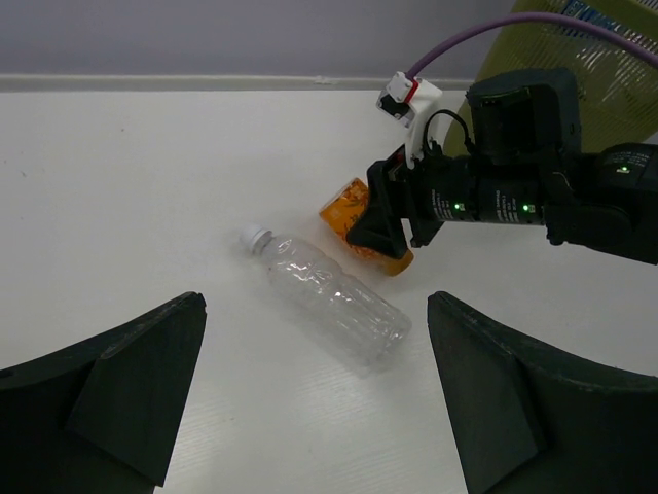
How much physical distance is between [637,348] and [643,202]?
1.323 feet

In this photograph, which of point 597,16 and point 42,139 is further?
point 42,139

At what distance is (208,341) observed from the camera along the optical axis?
417mm

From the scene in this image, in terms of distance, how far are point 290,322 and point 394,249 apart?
0.14 meters

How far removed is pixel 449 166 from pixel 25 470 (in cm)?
33.9

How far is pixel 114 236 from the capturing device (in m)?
0.45

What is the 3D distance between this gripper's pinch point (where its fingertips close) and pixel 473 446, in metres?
0.07

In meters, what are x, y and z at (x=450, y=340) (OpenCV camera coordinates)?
(0.037, 0.027, 0.124)

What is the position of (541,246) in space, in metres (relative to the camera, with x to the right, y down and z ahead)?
(0.315, -0.009, 0.601)

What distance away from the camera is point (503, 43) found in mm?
489

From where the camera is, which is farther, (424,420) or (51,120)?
(51,120)

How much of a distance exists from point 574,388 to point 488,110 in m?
0.27

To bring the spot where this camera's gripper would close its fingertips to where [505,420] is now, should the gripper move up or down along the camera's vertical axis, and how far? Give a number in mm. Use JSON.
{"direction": "down", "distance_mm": 20}

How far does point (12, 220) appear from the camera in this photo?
0.43 m

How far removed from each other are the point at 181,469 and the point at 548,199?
1.244 ft

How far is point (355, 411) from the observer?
41.7 centimetres

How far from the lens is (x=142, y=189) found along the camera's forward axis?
1.600 feet

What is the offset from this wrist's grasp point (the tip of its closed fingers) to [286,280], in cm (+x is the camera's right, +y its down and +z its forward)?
(-4.4, 1.4, 29.4)

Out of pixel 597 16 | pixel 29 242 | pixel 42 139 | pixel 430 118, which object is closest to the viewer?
pixel 430 118

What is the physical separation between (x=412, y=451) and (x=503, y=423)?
366mm

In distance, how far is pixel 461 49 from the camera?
0.72 metres

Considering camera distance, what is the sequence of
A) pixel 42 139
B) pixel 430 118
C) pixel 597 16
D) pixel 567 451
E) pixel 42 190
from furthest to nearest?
pixel 42 139 → pixel 42 190 → pixel 597 16 → pixel 430 118 → pixel 567 451

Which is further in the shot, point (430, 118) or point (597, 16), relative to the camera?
point (597, 16)

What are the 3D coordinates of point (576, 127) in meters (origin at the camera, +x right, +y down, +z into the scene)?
(0.176, -0.090, 0.286)

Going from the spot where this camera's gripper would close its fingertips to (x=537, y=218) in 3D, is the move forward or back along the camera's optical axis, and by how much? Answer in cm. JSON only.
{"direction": "forward", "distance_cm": 15.8}

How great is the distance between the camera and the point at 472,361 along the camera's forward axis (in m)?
0.11

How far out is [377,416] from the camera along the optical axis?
0.42m
